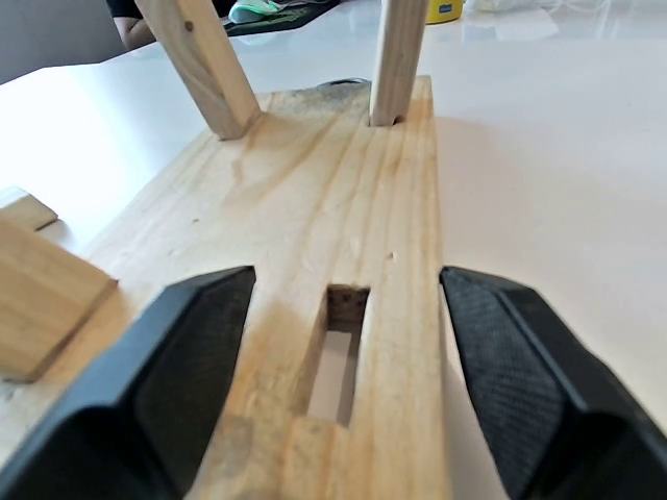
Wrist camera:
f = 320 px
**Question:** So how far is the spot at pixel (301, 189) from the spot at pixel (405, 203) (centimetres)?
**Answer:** 5.0 centimetres

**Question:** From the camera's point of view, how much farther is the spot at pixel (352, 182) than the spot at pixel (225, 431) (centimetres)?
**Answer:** 7.1 centimetres

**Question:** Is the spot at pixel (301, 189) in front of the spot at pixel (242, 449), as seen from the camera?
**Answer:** no

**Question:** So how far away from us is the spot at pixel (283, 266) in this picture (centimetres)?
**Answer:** 11.5 centimetres

